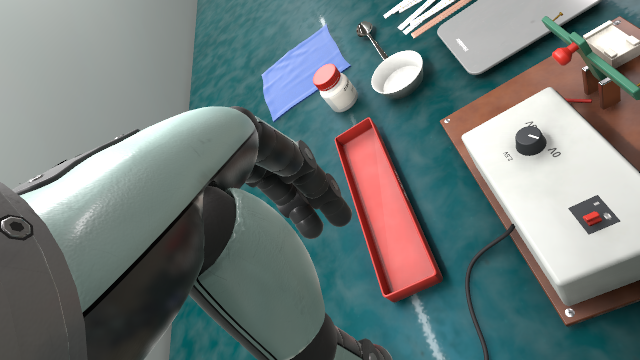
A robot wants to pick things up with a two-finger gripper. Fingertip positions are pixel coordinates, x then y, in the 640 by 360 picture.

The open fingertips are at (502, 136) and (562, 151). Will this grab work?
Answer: Yes

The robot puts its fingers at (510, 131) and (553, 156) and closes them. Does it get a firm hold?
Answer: Yes

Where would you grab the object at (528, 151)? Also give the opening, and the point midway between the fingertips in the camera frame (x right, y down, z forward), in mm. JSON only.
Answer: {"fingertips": [[507, 150], [556, 135]], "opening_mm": 52, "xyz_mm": [242, -42, 440]}

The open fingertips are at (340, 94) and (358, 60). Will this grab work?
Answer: No

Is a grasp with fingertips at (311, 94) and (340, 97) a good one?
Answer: No

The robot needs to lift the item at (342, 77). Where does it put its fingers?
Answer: [[317, 98], [348, 72]]

